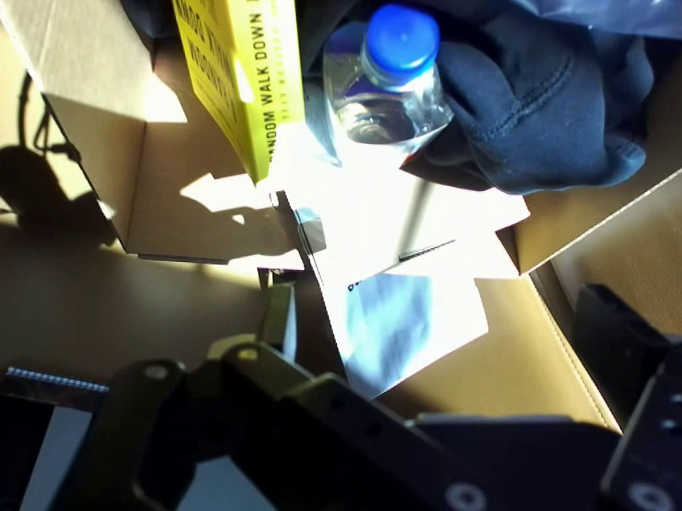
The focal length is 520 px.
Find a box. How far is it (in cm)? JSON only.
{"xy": [162, 167], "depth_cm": 40.4}
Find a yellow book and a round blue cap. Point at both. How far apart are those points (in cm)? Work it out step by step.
Yellow book: pixel (238, 33), depth ≈ 22.5 cm
Round blue cap: pixel (402, 33), depth ≈ 20.5 cm
Difference across the image ≈ 6.9 cm
Depth difference = 22.5 - 20.5 = 2.0 cm
Straight-line distance = √(difference across the image² + depth difference²) = √(6.9² + 2.0²) = 7.2 cm
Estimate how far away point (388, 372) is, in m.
0.531
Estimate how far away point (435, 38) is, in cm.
20.6
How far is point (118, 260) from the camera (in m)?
0.897
